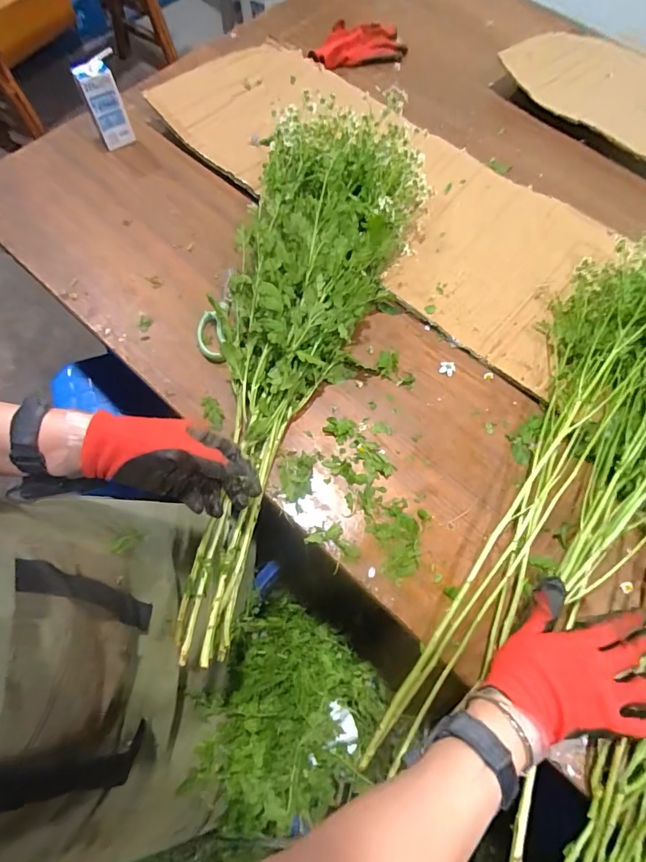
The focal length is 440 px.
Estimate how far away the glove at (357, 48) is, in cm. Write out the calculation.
Opposite edges: (308, 57), (405, 45)
Physical size ≈ 18.7 cm
Size in the image = √((405 - 308)² + (57 - 45)²) = 98 px
Depth = focal length × physical size / size in the image = 440 × 18.7 / 98 = 84.0 cm
